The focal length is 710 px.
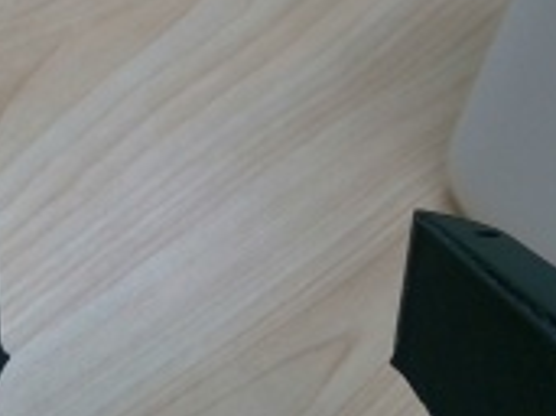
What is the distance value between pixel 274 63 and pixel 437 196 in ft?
0.228

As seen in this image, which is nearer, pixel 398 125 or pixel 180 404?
pixel 180 404

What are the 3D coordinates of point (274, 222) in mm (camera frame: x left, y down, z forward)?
(2, 4, 194)

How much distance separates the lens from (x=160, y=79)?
0.737 ft

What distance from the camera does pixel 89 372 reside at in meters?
0.156

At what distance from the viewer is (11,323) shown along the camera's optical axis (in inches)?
6.32

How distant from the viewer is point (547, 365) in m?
0.078

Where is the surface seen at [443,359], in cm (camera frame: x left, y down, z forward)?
(-2.1, 2.0, 9.8)

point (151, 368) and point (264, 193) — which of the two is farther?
point (264, 193)

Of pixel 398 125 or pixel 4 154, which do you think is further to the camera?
pixel 398 125

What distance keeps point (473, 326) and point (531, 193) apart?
100 mm

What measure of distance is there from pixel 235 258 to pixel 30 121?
3.01 inches

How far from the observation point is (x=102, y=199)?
189 mm

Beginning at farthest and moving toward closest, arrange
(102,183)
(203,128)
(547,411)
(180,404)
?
(203,128), (102,183), (180,404), (547,411)

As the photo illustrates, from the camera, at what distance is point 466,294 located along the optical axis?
0.308 feet

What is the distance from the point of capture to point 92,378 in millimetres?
155

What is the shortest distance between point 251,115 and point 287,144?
0.62 inches

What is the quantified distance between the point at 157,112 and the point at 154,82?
0.014 metres

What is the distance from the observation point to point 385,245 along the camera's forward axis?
19.5 centimetres

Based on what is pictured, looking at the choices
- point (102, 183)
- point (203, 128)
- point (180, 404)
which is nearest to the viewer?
point (180, 404)

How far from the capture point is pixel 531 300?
84 mm

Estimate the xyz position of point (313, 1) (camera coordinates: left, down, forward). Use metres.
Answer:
(-0.011, -0.074, 0.264)
